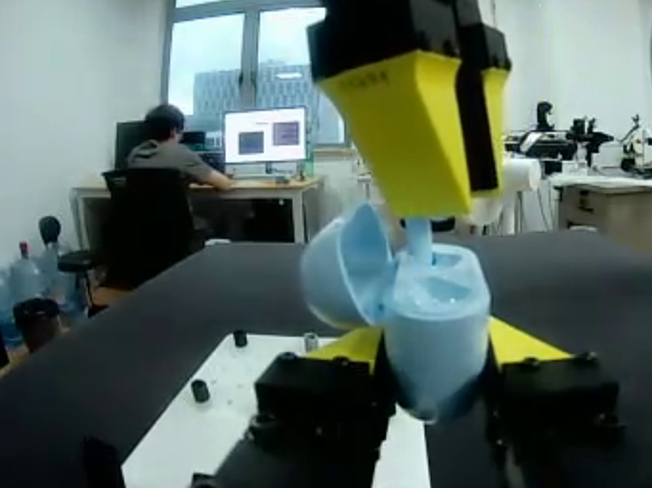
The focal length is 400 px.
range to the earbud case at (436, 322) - 0.08 m
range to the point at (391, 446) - 0.19 m
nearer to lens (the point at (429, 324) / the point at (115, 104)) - The point at (429, 324)
